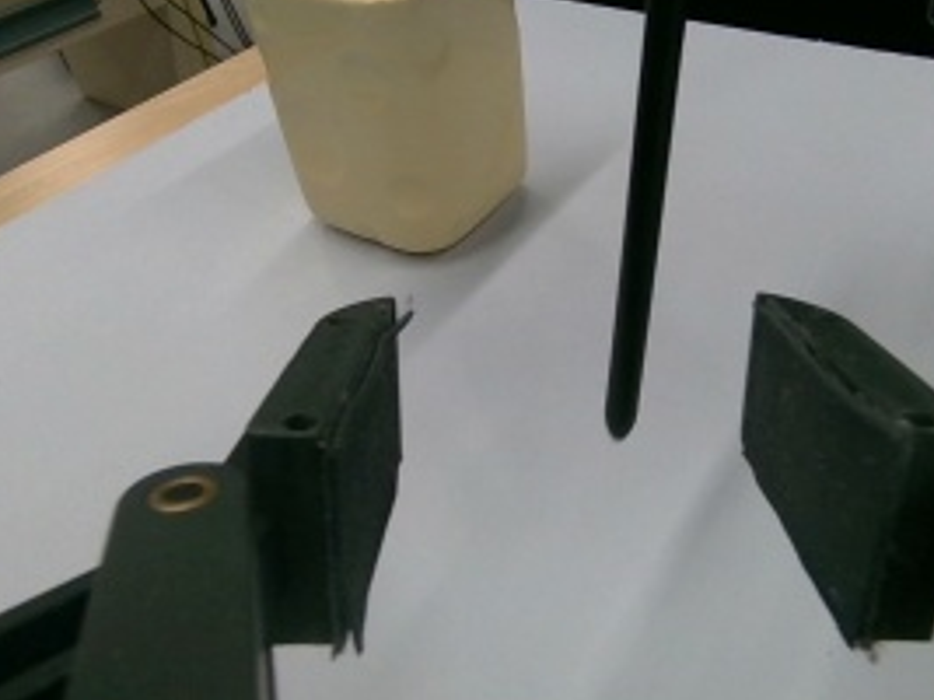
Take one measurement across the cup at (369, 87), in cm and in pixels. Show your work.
True span ≈ 9.7 cm
Opposite edges: (273, 95), (520, 76)
Apparent span = √((520 − 273)² + (95 − 76)²) = 248 px
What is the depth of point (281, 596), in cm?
7.6
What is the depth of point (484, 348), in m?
0.277
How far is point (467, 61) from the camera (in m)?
0.275
